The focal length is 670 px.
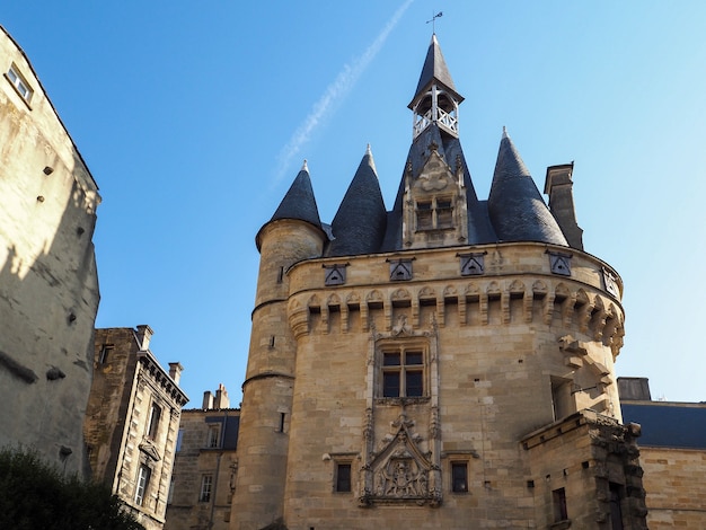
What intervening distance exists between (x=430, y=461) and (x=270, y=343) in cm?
536

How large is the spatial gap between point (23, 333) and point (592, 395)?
12.6 metres

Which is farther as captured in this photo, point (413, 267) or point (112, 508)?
point (413, 267)

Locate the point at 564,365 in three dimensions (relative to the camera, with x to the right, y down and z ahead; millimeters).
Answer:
(4964, 2369, 15641)

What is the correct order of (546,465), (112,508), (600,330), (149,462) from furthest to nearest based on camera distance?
(149,462), (600,330), (546,465), (112,508)

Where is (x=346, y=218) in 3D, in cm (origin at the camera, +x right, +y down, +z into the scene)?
(-19, -143, 2031)

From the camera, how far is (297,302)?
17.2m

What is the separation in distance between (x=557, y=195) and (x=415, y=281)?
696 cm

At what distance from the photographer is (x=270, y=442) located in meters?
16.1

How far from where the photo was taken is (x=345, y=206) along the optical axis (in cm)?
2092

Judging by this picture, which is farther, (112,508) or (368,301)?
(368,301)

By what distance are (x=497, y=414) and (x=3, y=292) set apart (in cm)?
1056

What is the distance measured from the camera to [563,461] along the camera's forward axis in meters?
13.2

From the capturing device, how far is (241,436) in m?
16.6

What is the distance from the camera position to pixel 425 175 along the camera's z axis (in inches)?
774

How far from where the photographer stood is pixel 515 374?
15367mm

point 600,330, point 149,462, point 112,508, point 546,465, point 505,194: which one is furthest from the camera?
point 149,462

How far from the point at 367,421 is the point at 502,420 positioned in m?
3.06

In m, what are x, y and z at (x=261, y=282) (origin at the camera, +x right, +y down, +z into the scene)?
(-2.62, 0.50, 19.00)

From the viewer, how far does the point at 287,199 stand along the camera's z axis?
20156mm

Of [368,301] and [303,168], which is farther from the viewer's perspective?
[303,168]

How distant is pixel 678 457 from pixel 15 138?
21890mm

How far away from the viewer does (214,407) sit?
3509 centimetres
